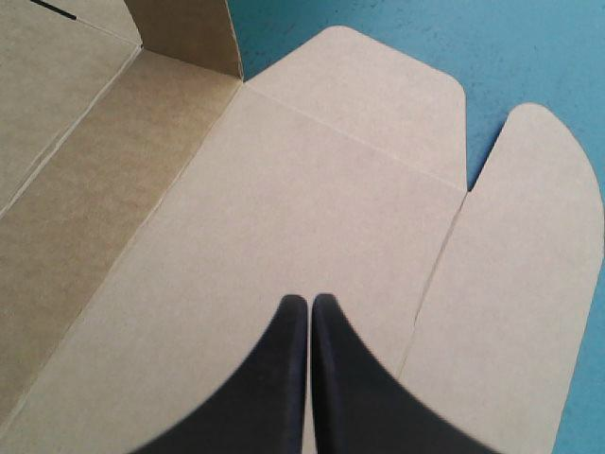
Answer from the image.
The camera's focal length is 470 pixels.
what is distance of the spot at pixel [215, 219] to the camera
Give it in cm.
32.1 centimetres.

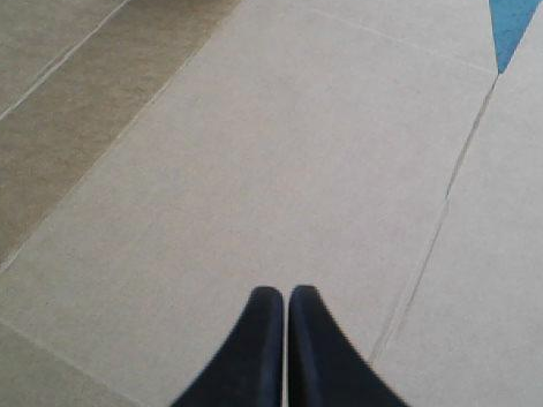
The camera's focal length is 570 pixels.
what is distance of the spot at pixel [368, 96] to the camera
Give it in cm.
36.7 centimetres.

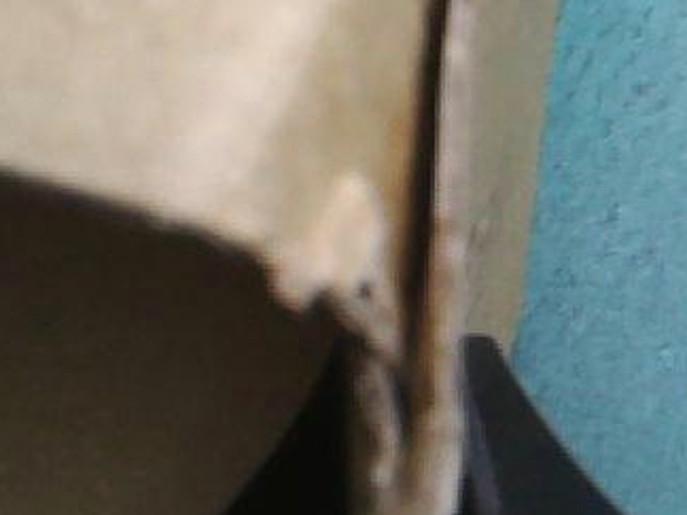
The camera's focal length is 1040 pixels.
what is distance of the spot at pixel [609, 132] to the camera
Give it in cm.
28.3 centimetres.

